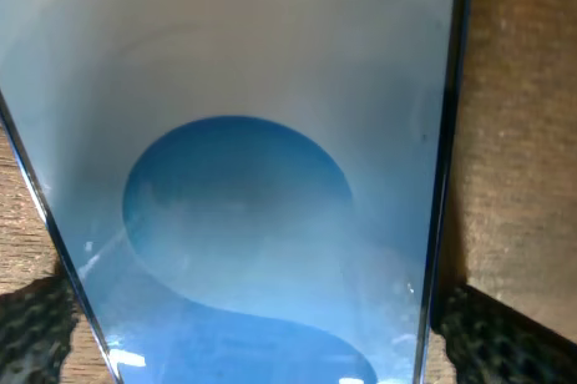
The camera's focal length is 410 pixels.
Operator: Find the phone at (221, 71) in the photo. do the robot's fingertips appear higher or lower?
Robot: Lower.
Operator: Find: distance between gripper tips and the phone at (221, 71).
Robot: Approx. 57 millimetres.
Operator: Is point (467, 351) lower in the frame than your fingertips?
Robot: Yes.
